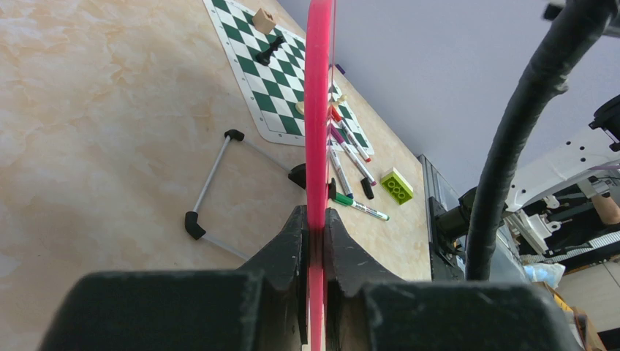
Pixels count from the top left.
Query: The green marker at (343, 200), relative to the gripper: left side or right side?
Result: right
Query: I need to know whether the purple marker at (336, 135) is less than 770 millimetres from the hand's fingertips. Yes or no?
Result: yes
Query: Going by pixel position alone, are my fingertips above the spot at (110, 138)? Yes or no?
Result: no
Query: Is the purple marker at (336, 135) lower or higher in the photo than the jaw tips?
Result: higher
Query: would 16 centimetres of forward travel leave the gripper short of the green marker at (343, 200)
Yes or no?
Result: yes
